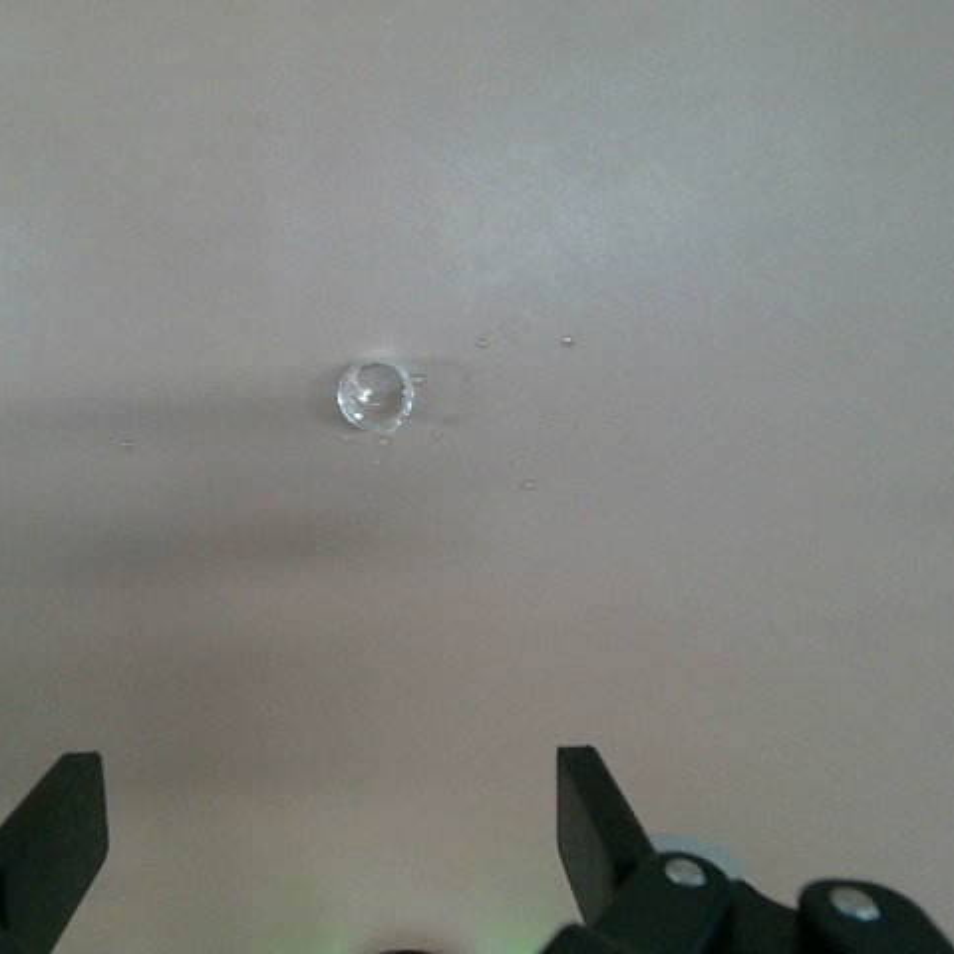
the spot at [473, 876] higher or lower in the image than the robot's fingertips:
lower
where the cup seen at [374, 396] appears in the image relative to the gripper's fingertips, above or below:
above
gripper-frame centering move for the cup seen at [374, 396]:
0.8 cm right and 7.4 cm up
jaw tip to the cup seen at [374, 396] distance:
43.8 cm
